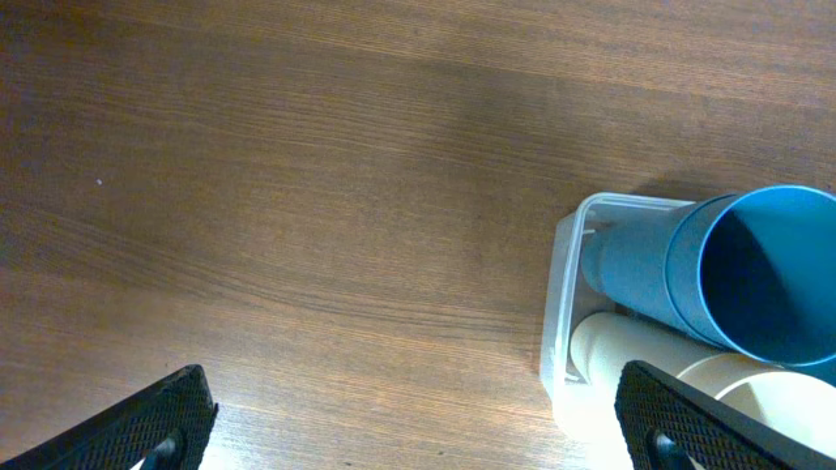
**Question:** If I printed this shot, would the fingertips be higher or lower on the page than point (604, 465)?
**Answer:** higher

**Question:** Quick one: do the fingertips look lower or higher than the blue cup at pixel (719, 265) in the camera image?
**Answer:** lower

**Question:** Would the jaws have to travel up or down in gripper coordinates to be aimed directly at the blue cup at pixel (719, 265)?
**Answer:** down

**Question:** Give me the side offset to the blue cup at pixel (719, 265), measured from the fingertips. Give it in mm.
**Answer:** right 204

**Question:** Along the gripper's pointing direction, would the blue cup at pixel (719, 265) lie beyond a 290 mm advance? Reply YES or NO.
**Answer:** NO

